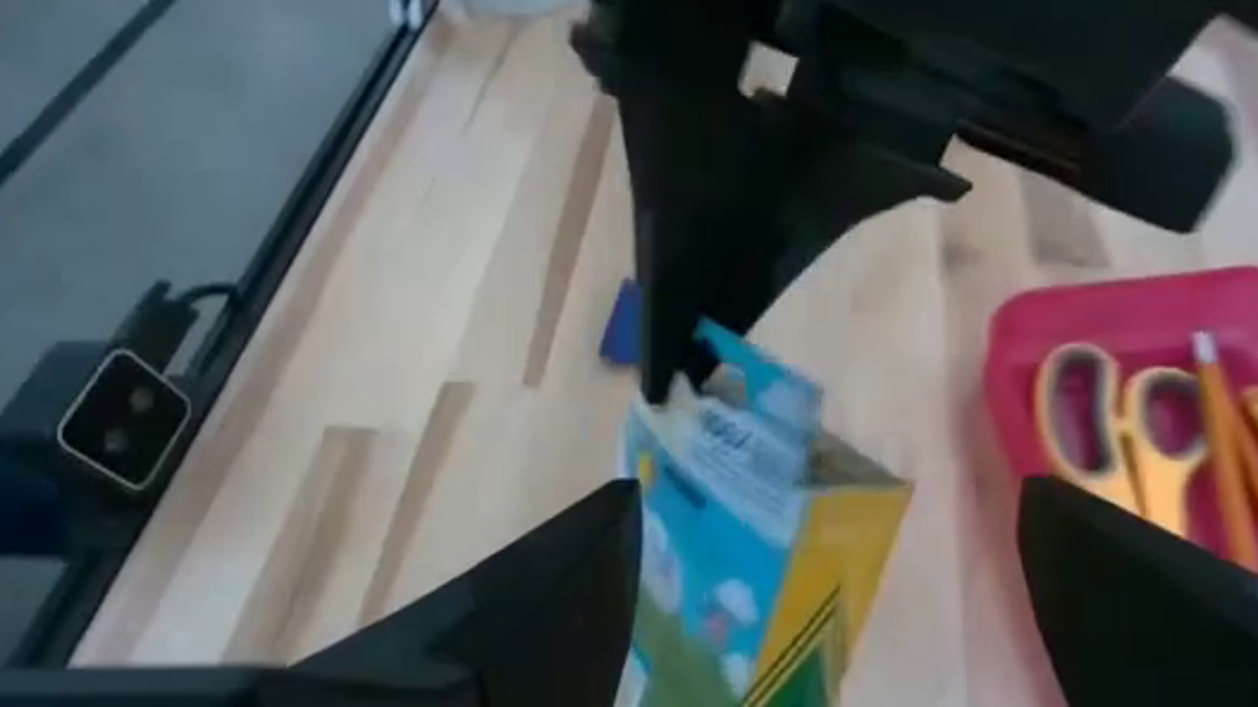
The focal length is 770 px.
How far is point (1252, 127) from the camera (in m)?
0.433
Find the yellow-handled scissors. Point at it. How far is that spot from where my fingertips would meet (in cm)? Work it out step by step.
Where the fingertips would meet: pixel (818, 507), depth ≈ 10.9 cm
Yellow-handled scissors: pixel (1130, 466), depth ≈ 30.6 cm
Ahead = object depth - fingertip depth = 30.6 - 10.9 = 19.7 cm
Right of the fingertips ≈ 14.3 cm
Down from the fingertips ≈ 1.8 cm
Distance = √(ahead² + right² + down²) = √(19.7² + 14.3² + 1.8²) = 24.4 cm
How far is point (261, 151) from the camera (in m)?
1.654
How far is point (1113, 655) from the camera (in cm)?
8.0
